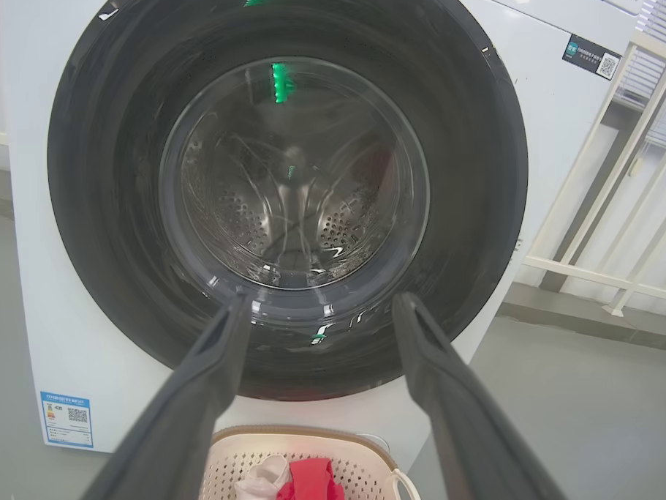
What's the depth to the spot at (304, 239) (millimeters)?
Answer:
465 mm
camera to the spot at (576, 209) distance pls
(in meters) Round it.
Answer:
1.58 m
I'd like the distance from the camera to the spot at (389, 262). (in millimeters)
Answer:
464 mm
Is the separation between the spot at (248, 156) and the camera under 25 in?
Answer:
Yes
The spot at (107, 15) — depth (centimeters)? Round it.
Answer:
30 cm
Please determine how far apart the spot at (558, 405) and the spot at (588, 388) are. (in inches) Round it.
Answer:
9 in
